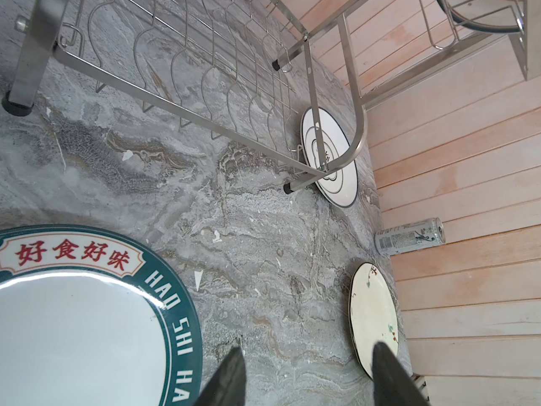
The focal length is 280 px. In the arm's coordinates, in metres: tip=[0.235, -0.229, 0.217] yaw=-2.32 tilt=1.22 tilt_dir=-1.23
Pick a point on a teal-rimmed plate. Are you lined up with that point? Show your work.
Teal-rimmed plate: pixel (43, 332)
Spot straight below the gripper: (82, 369)
Error right in the picture ≈ -0.030 m
Error up in the picture ≈ 0.022 m
Picture right, in the arm's axes = (cos(yaw), sin(yaw)) = (cos(-2.32), sin(-2.32)) = (-0.681, -0.732)
Picture up, in the arm's axes = (-sin(yaw), cos(yaw)) = (0.732, -0.681)
Move = error right * picture right + error up * picture up = -0.030 * (-0.681, -0.732) + 0.022 * (0.732, -0.681) = (0.037, 0.007) m
Target = tip + move = (0.235, -0.229) + (0.037, 0.007) = (0.272, -0.222) m
Length of the move = sqrt(0.037^2 + 0.007^2) = 0.038 m
Lined up (within 0.02 m)? 0.038 >= 0.02, so no
